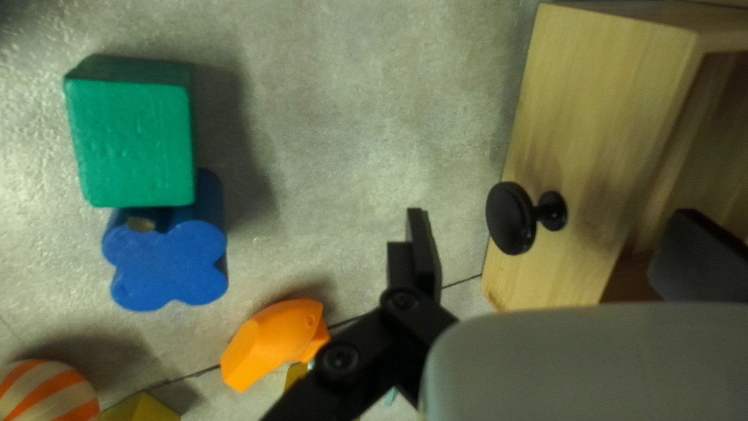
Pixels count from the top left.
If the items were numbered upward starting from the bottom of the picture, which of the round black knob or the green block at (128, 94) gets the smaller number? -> The round black knob
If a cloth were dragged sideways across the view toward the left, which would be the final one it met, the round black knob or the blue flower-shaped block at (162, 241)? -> The blue flower-shaped block
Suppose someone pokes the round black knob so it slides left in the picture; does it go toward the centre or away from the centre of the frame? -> Toward the centre
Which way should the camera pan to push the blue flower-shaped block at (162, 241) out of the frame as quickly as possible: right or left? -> Right
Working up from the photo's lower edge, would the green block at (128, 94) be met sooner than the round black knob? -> No
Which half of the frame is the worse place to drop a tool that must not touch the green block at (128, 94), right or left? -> Left
